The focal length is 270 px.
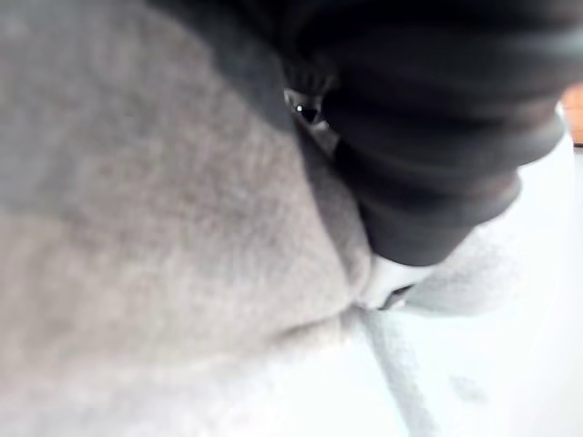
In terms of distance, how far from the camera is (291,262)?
6.7 centimetres

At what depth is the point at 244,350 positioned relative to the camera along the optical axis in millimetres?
67

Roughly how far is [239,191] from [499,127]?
2.06 inches

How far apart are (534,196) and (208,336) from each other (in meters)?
0.100

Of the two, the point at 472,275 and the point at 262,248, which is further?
the point at 472,275

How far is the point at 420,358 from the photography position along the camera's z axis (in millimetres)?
97

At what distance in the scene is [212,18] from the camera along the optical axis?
55 mm

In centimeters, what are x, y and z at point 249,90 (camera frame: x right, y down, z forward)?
(-1.1, -3.0, 6.1)

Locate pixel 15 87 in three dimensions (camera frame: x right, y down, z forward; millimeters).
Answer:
(-45, -22, 43)

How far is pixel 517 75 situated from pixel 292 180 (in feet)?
0.144

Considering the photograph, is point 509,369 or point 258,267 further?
point 509,369

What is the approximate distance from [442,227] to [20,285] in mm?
81

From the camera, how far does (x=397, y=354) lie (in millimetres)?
96

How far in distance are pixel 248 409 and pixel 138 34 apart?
0.082 m

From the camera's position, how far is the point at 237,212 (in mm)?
61

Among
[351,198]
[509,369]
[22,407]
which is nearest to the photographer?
[22,407]

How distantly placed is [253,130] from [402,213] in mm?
38

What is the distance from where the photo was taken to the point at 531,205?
84 millimetres

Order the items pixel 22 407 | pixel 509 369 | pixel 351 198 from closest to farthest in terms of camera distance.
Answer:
1. pixel 22 407
2. pixel 351 198
3. pixel 509 369

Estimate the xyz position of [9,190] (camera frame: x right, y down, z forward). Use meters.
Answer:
(-0.046, -0.006, 0.044)

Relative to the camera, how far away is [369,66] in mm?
51

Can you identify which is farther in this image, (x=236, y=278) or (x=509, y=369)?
(x=509, y=369)

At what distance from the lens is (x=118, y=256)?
0.052 m
